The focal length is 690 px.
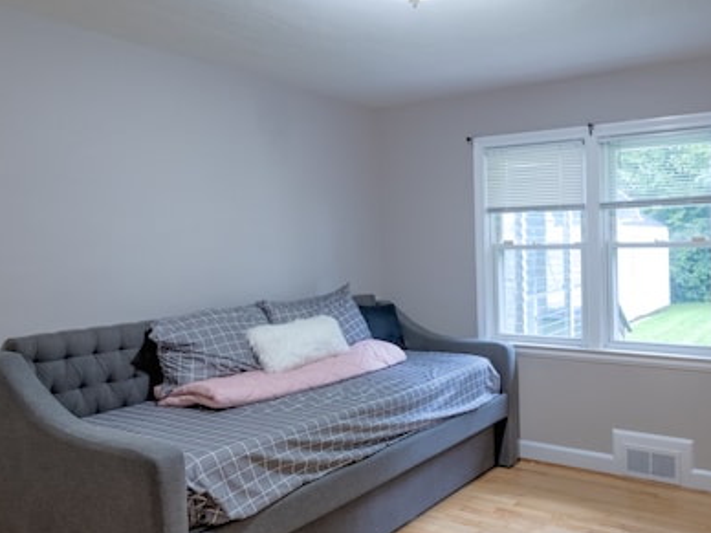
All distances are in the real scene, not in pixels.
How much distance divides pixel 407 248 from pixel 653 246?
162 centimetres

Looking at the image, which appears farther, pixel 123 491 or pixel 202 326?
pixel 202 326

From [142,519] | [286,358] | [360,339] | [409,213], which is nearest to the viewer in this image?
[142,519]

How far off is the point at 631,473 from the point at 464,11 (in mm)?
2626

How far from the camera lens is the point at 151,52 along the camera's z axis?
3.38m

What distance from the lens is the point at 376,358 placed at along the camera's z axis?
372cm

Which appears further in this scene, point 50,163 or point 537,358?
point 537,358

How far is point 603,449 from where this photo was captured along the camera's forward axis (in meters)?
3.89

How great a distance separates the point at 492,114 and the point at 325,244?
132 centimetres

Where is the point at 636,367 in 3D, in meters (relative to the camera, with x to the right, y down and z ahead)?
(1.58, 0.57, 3.77)

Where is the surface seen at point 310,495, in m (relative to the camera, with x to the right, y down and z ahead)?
(-0.16, 0.85, 2.56)

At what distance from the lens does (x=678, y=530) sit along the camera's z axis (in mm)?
3061

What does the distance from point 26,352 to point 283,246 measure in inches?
65.4

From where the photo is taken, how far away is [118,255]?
10.5 feet

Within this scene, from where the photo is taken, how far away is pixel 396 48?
3392 millimetres

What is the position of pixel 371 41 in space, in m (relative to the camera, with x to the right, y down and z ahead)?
(0.08, -1.04, 3.27)

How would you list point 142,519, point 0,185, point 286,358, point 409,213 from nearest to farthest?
point 142,519 < point 0,185 < point 286,358 < point 409,213

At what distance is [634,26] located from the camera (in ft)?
9.98

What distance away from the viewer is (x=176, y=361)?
3.07 metres

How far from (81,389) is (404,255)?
2.44 metres

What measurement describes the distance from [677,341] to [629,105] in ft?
4.37

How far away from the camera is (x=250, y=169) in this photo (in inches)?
153

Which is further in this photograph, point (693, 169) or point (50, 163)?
point (693, 169)
